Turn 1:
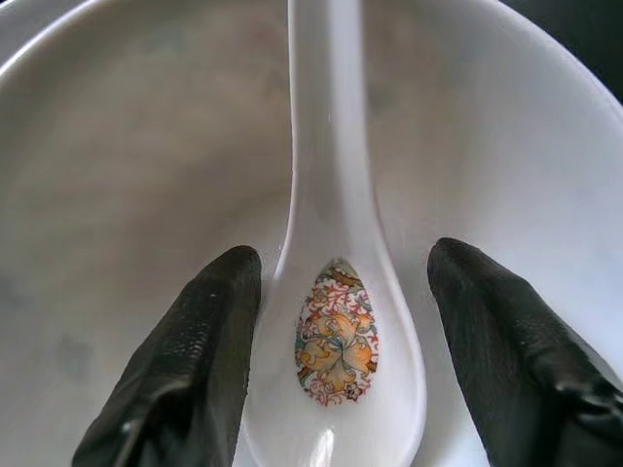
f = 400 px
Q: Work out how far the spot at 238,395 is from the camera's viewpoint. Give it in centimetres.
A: 7.3 cm
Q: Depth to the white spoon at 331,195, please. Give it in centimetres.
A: 9.8 cm
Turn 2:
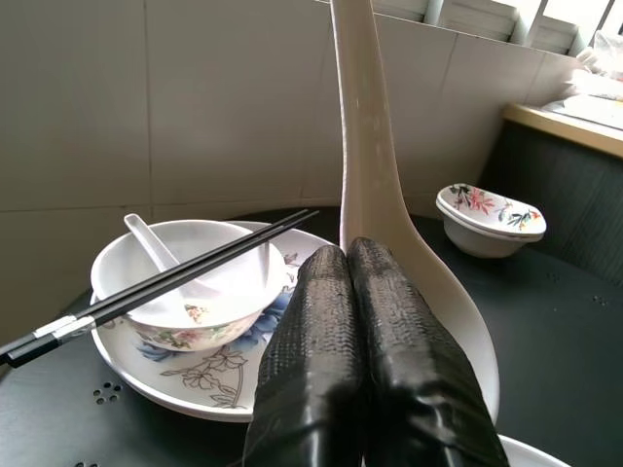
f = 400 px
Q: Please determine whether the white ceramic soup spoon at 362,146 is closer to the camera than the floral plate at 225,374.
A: Yes
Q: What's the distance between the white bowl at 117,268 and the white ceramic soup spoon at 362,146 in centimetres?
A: 23.1 cm
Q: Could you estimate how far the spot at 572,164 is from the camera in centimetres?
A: 55.3 cm
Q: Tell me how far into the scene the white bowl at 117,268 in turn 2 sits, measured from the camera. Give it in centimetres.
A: 28.2 cm
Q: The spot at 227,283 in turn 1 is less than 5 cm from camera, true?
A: No
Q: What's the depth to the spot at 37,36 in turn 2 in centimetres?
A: 32.5 cm
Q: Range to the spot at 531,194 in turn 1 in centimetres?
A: 10.6 cm
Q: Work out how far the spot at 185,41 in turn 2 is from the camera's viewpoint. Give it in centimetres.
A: 37.5 cm
